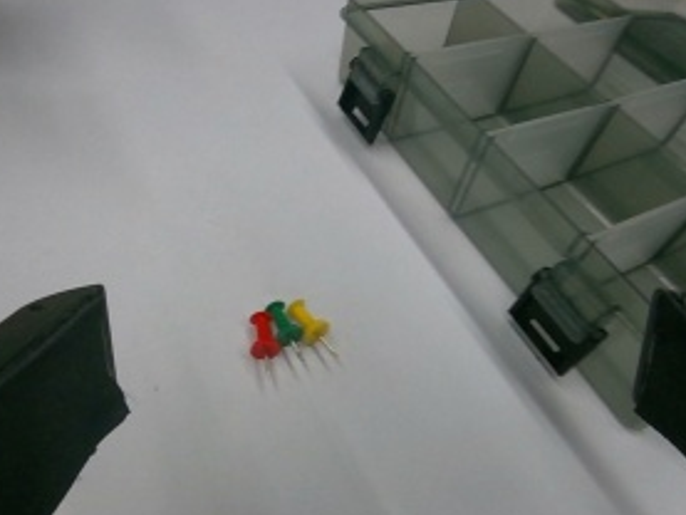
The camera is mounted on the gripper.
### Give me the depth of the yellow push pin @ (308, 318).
0.169 m

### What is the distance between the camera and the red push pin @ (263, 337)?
0.162 m

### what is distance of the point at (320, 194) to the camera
0.210 m

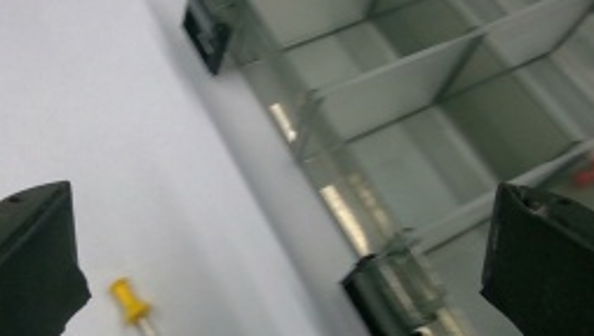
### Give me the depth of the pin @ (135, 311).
0.151 m

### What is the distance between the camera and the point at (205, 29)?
0.184 m

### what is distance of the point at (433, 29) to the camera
0.192 m

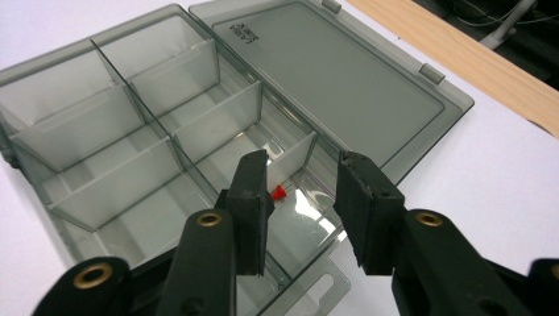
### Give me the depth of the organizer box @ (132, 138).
0.195 m

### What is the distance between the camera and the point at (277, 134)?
0.205 m

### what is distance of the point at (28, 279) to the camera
0.151 m

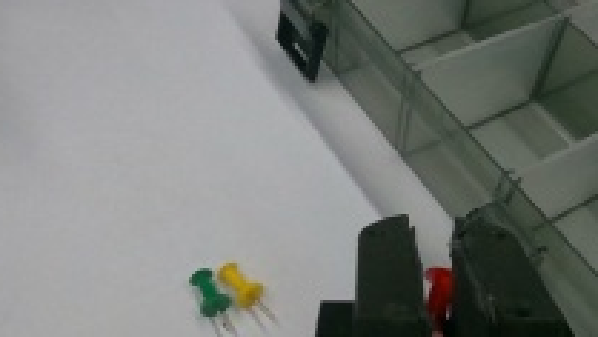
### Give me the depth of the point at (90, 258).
0.201 m

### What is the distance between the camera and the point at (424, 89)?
0.187 m

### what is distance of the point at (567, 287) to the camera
0.152 m

